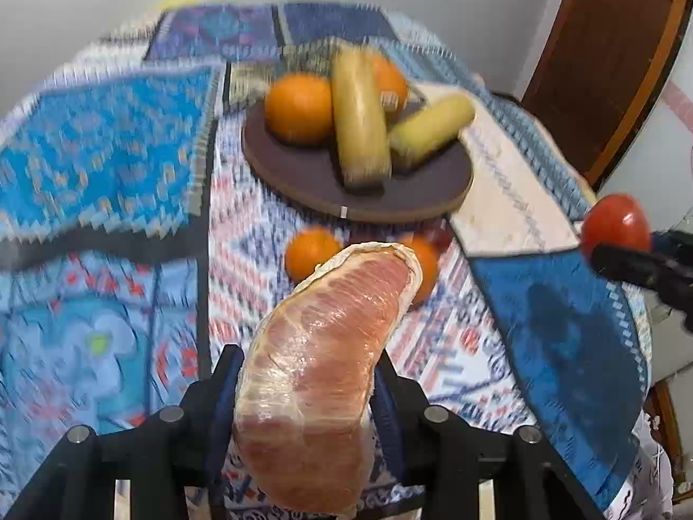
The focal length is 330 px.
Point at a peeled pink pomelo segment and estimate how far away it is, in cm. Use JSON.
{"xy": [303, 433], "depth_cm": 8.7}
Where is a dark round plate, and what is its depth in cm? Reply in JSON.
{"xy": [305, 174], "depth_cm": 22.8}
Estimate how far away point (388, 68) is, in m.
0.237
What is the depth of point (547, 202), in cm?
26.2
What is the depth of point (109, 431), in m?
0.122
